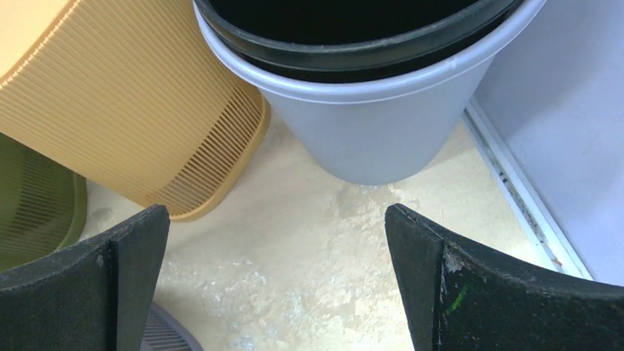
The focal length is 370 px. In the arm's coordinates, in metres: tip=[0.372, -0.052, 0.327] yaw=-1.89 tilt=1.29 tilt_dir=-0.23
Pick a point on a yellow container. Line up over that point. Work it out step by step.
Yellow container: pixel (84, 91)
Going straight down, the gripper lands at: (354, 282)
Error right in the image ≈ -0.175 m
Error up in the image ≈ 0.125 m
Image right, in the arm's axes = (cos(yaw), sin(yaw)) = (cos(-1.89), sin(-1.89)) = (-0.314, -0.949)
Image up, in the arm's axes = (-sin(yaw), cos(yaw)) = (0.949, -0.314)
Move = error right × image right + error up × image up = -0.175 × (-0.314, -0.949) + 0.125 × (0.949, -0.314) = (0.174, 0.127) m
Target = tip + move = (0.372, -0.052) + (0.174, 0.127) = (0.546, 0.075) m
Distance to move = √(0.174² + 0.127²) = 0.215 m
Already lined up (within 0.02 m)? 0.215 ≥ 0.02, so no
